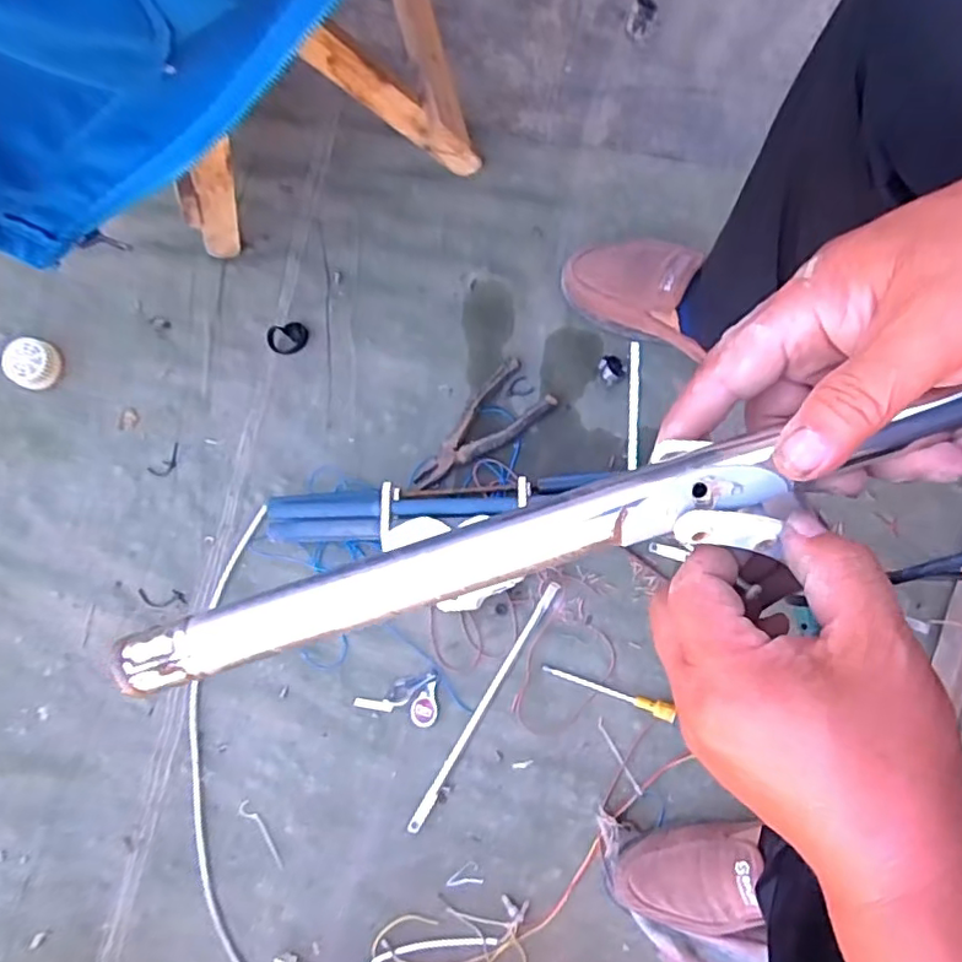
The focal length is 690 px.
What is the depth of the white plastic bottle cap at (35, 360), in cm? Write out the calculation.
Edges: (0, 364), (64, 364)
Actual size ≈ 6.7 cm
Size in pixels = 64 - 0 = 64 px
Depth = focal length * actual size / size in pixels = 690 * 6.7 / 64 = 72.2 cm
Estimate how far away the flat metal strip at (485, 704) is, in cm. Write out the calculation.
Edges: (556, 583), (410, 834)
Actual size ≈ 29.6 cm
Size in pixels = sqrt((556 - 410)^2 + (834 - 583)^2) = 290 px
Depth = focal length * actual size / size in pixels = 690 * 29.6 / 290 = 70.4 cm
